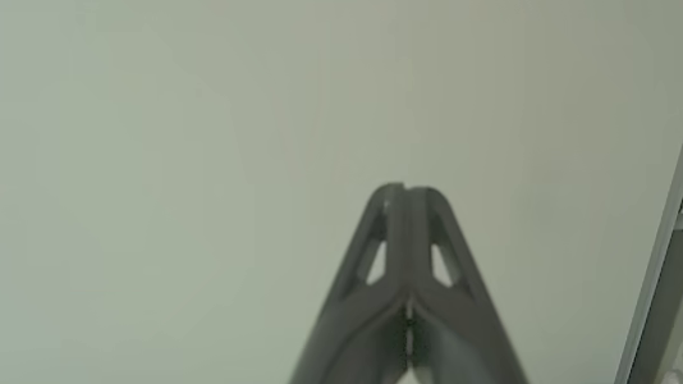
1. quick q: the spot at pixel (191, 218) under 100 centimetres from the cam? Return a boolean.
true
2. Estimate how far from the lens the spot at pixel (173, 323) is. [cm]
83.0
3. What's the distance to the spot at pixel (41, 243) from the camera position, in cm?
75.7
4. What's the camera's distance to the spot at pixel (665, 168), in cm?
73.8
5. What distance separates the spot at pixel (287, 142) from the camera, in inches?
28.0
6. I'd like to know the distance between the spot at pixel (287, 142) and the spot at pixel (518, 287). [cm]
36.8
